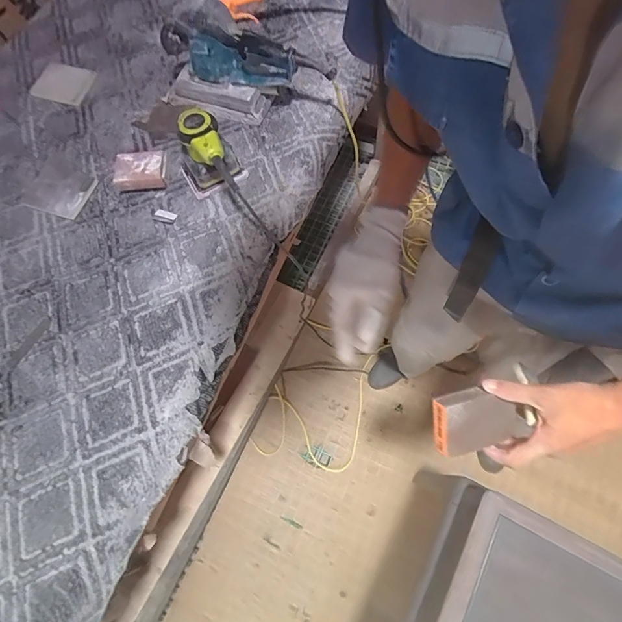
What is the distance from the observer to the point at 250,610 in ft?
3.83

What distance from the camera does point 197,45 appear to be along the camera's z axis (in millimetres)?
736

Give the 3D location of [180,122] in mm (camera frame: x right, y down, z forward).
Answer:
(-231, -335, 673)

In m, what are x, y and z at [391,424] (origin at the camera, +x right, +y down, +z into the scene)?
(0.283, 0.402, 1.337)

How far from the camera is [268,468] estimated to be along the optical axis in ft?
4.28

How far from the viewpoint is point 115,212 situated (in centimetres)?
77.8

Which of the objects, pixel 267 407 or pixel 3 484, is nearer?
pixel 3 484

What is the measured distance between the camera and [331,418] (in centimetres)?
135.9

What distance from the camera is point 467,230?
0.48 m

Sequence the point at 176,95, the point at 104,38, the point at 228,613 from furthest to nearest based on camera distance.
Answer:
1. the point at 228,613
2. the point at 104,38
3. the point at 176,95

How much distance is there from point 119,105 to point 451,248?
0.84m

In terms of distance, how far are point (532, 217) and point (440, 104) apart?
121mm

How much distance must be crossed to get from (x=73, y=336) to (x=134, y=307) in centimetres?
11.7

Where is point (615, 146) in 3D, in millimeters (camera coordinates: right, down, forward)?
(171, -93, 213)

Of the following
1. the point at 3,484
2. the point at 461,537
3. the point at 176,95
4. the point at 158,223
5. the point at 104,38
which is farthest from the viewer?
the point at 104,38

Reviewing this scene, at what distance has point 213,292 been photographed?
0.69 m

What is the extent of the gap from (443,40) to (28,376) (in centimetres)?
76.7

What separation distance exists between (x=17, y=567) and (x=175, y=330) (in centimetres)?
40.2

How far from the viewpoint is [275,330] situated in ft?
4.32

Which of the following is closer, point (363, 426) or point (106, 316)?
point (106, 316)

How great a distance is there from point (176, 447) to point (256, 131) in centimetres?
65.6

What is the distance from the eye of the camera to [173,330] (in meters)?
0.67

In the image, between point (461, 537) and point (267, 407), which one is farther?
point (267, 407)
